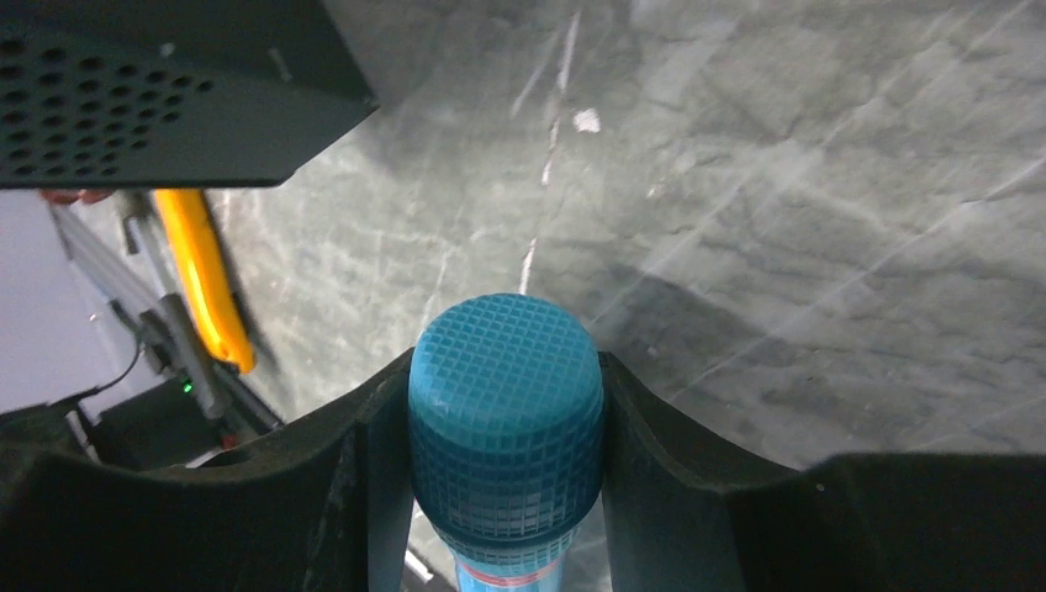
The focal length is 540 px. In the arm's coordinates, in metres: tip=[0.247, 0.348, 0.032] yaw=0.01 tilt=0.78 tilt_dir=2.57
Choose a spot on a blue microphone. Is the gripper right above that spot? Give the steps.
Blue microphone: at (506, 421)
Where the gripper would land: (551, 335)
Error right in the picture ≈ 0.028 m (measured parallel to the ground, though from here the point appears left of the landing spot)
Error up in the picture ≈ 0.016 m (measured parallel to the ground, though from here the point appears below the landing spot)
Picture right, in the arm's axes = (cos(yaw), sin(yaw)) = (cos(0.01), sin(0.01)) = (1.000, 0.010)
Picture up, in the arm's axes = (-sin(yaw), cos(yaw)) = (-0.010, 1.000)
Move = error right * picture right + error up * picture up = 0.028 * (1.000, 0.010) + 0.016 * (-0.010, 1.000) = (0.028, 0.016) m
Goal = tip + move = (0.247, 0.348) + (0.028, 0.016) = (0.275, 0.364) m
Distance to move = sqrt(0.028^2 + 0.016^2) = 0.032 m
Lined up (within 0.02 m)? 0.032 >= 0.02, so no
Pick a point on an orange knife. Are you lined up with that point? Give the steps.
Orange knife: at (211, 278)
Where the gripper would land: (551, 335)
Error right in the picture ≈ -0.217 m
Error up in the picture ≈ -0.040 m (measured parallel to the ground, though from here the point appears above the landing spot)
Picture right, in the arm's axes = (cos(yaw), sin(yaw)) = (cos(0.01), sin(0.01)) = (1.000, 0.010)
Picture up, in the arm's axes = (-sin(yaw), cos(yaw)) = (-0.010, 1.000)
Move = error right * picture right + error up * picture up = -0.217 * (1.000, 0.010) + (-0.040) * (-0.010, 1.000) = (-0.217, -0.042) m
Goal = tip + move = (0.247, 0.348) + (-0.217, -0.042) = (0.030, 0.306) m
Distance to move = sqrt((-0.217)^2 + (-0.042)^2) = 0.221 m
Lined up (within 0.02 m)? 0.221 >= 0.02, so no
